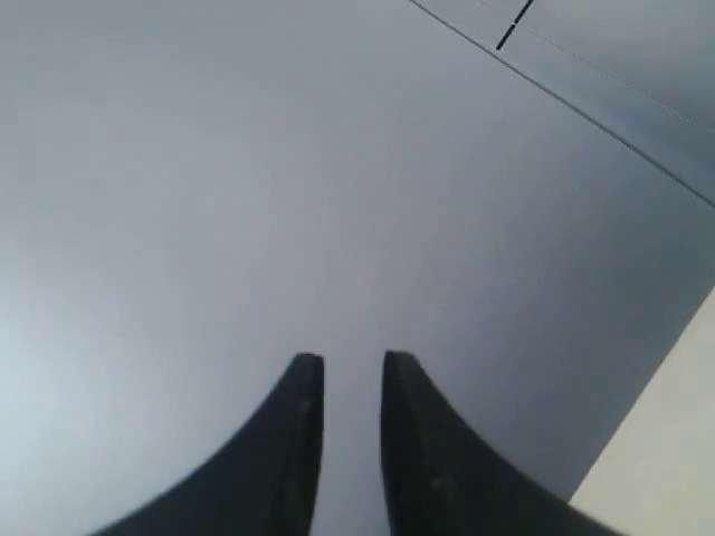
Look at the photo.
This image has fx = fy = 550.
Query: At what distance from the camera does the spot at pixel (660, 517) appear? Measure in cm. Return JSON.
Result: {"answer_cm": 49.2}
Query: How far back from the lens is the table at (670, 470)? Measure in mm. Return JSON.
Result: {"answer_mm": 517}
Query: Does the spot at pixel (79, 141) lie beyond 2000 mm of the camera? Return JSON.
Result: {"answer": false}
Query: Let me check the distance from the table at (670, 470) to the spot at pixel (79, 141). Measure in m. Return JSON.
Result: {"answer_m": 1.018}
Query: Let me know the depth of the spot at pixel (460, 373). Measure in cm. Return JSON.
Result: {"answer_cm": 93.5}
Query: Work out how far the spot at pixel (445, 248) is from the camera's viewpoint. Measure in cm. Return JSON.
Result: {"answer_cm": 95.9}
